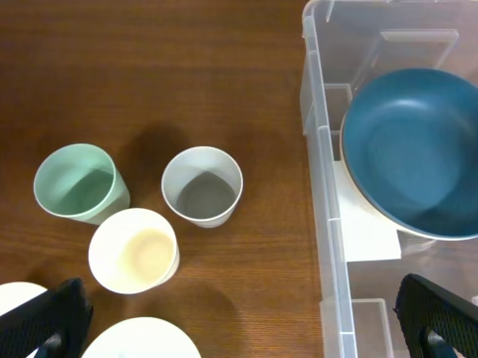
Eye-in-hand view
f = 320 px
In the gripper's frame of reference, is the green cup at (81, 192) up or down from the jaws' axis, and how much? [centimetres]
10.5 cm down
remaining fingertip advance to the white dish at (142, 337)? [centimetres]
14.9 cm
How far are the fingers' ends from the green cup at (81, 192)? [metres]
0.338 m
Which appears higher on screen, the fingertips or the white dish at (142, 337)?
the fingertips
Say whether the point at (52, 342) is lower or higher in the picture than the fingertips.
lower
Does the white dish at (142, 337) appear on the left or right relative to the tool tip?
left
